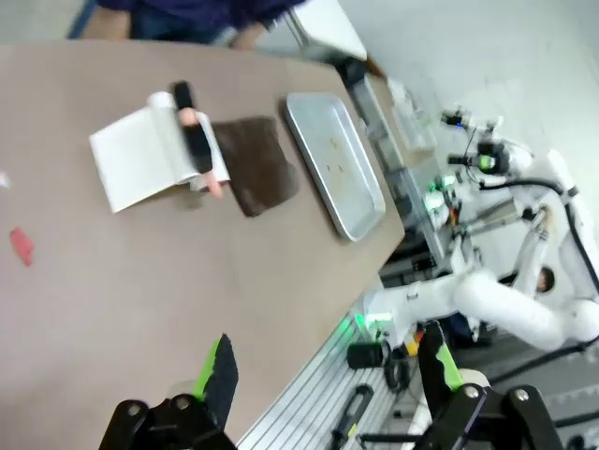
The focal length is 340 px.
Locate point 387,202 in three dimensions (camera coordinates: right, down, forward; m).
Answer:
(0.248, -0.126, 1.016)

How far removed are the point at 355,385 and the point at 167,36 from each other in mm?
964

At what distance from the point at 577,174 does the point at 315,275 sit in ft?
11.47

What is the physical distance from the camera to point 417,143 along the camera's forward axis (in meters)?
2.08

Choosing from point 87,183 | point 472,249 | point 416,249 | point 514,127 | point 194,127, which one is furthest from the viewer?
point 514,127

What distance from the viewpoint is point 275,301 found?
53.0 cm

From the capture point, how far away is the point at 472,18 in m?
2.68

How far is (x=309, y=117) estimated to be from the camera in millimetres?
766

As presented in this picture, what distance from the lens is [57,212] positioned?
295 millimetres

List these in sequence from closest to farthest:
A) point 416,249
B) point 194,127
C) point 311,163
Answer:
point 194,127 → point 311,163 → point 416,249

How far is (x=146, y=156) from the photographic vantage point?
1.148 feet

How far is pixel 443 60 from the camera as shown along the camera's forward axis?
302.9 centimetres

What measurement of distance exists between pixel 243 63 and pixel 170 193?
372mm

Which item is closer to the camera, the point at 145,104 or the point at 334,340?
the point at 145,104

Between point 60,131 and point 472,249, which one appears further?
point 472,249

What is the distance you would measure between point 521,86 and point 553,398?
2.99 m

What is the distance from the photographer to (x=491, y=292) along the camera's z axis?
0.76m

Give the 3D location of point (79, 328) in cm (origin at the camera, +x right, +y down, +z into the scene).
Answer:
(-23.4, 8.8, 28.6)

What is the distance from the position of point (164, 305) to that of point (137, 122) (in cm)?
21.9

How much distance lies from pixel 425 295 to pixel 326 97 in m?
0.60

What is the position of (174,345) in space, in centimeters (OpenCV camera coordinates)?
(-15.8, 12.2, 37.3)

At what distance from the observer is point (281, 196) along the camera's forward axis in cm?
59.3

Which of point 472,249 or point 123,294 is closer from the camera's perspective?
point 123,294
